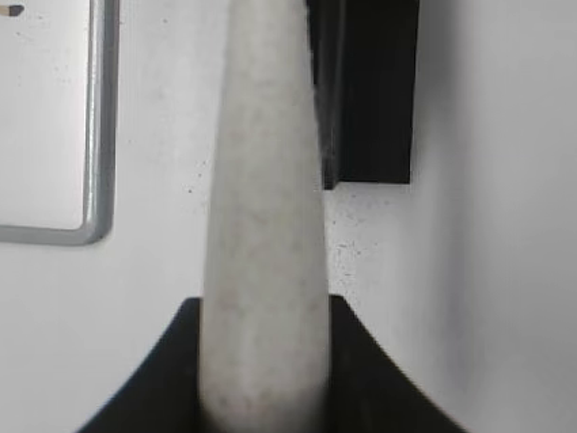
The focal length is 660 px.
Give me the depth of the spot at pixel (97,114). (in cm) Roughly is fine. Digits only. 30
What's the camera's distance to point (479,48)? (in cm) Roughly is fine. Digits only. 28
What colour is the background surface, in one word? White
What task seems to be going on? Possibly handling a long pale object
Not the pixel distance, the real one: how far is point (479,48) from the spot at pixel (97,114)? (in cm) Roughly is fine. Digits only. 17
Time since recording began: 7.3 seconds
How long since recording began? It has been 7.3 seconds since recording began.
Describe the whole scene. A long, pale, blurry object runs from the top to the bottom of the view, with dark shapes on both sides of its lower end. Behind it is a whitish surface with small dark specks. A black rectangular item is at the top, and part of a grey rounded frame shows at the left.
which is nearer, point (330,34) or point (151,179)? point (330,34)
